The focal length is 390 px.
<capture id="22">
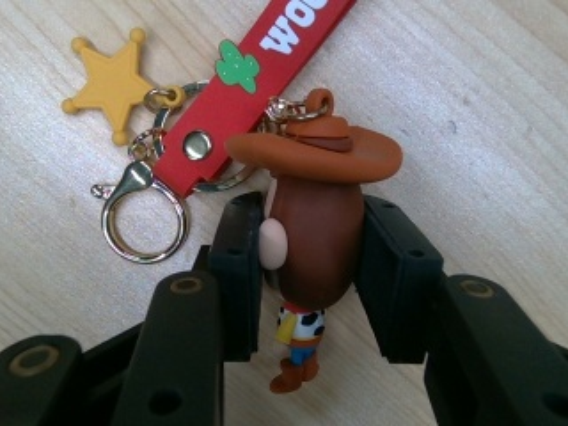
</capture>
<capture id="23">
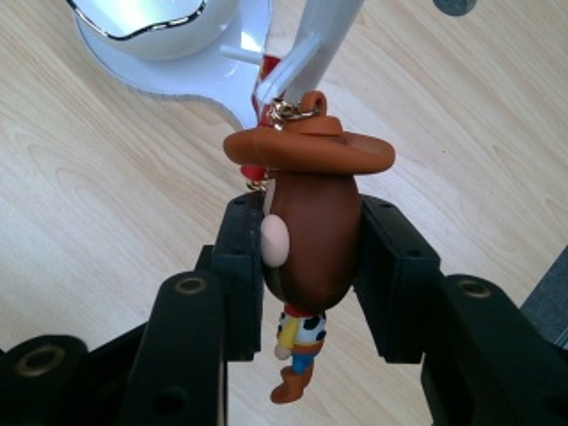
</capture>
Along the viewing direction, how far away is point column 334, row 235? 0.091 meters
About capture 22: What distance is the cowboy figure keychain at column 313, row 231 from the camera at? 0.082 meters
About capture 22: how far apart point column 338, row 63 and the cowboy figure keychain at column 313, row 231 0.051 meters
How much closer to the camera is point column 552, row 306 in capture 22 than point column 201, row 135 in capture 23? 0.223 meters
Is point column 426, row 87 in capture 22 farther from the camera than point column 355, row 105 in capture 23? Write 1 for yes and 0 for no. 0
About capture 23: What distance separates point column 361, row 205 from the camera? 0.098 meters
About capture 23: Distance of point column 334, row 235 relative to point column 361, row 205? 0.012 meters
